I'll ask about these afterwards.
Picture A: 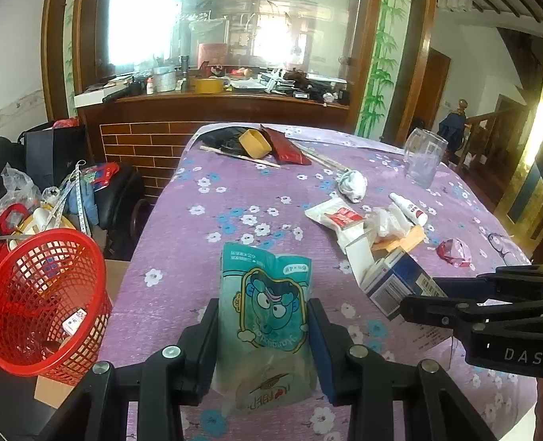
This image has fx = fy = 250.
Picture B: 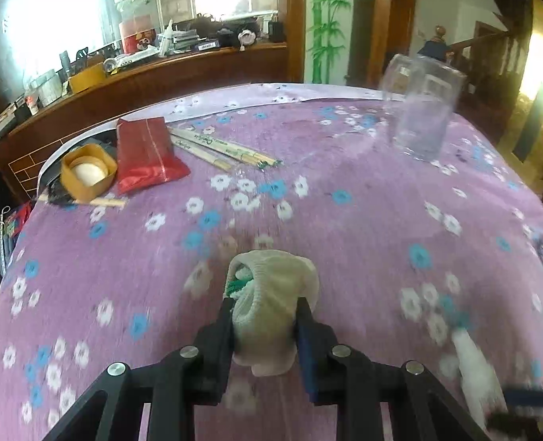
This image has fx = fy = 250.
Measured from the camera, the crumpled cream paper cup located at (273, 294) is 9.9 centimetres away.
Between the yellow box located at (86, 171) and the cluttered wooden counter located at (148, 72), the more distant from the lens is the cluttered wooden counter.
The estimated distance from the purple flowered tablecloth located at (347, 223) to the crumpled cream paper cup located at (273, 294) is 14.3 centimetres.
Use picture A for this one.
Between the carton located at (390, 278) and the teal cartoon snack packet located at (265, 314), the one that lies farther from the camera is the carton.
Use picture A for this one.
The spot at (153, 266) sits 26.8 centimetres from the camera.
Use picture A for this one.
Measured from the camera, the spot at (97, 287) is 19.7 centimetres away.
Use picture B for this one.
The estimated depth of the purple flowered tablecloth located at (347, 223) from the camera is 22.1 centimetres.
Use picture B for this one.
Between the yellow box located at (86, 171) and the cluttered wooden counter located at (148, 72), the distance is 39.7 centimetres.
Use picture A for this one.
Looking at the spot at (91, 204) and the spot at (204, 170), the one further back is the spot at (91, 204).
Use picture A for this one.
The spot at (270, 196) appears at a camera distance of 42.3 centimetres.
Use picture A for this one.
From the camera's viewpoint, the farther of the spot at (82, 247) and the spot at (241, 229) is the spot at (241, 229).
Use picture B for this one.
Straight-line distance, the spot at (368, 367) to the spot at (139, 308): 16.9 centimetres.
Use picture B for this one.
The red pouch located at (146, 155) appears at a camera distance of 26.4 centimetres.
